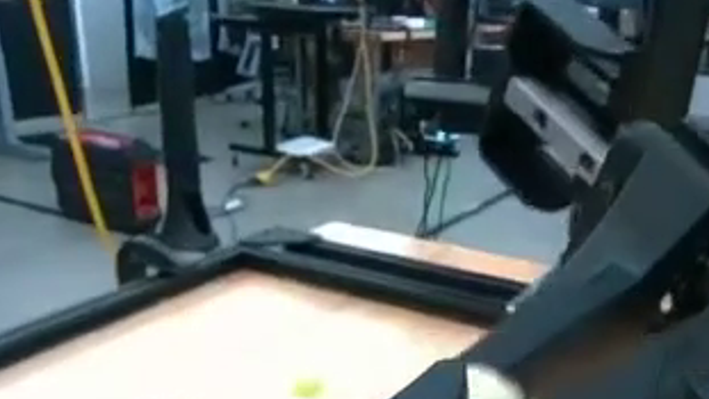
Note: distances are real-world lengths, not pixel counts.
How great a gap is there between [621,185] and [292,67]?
434.0 cm

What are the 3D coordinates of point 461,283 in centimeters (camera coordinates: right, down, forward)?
(10.0, 7.8, 67.6)

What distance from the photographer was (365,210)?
368.8 cm

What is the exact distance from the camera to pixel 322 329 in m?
0.62

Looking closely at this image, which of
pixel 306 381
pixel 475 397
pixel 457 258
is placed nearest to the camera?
pixel 475 397

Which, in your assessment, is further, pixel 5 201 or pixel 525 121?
pixel 5 201

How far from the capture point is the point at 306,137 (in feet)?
14.69

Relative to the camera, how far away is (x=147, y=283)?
68.1 cm

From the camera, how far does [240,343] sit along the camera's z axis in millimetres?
605

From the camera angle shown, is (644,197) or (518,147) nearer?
(644,197)

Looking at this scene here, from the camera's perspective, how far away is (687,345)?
134 mm

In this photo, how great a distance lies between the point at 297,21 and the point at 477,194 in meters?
1.25

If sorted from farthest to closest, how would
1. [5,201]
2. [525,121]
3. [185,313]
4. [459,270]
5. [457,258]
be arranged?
[5,201] > [457,258] > [459,270] > [185,313] > [525,121]

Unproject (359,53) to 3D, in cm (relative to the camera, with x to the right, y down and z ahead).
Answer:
(4.5, -75.6, 403.1)

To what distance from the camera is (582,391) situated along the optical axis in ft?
0.43

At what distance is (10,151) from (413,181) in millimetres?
2268

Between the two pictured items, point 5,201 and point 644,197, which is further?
point 5,201

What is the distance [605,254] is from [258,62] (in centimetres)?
451.5

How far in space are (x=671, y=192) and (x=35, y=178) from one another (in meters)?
4.46

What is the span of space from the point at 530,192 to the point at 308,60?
163.74 inches

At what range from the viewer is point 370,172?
14.588 ft

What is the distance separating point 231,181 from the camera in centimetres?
416.7

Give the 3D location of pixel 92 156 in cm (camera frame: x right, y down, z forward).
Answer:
(-112.7, -17.7, 358.3)
